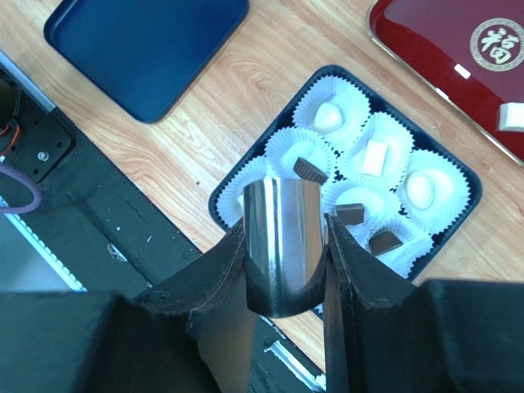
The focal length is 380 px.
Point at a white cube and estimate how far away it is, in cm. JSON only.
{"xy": [516, 111], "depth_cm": 36.1}
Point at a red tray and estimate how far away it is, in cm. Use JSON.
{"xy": [500, 33], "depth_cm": 38.2}
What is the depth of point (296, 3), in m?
0.41
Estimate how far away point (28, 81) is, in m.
0.44
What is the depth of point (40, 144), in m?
0.42
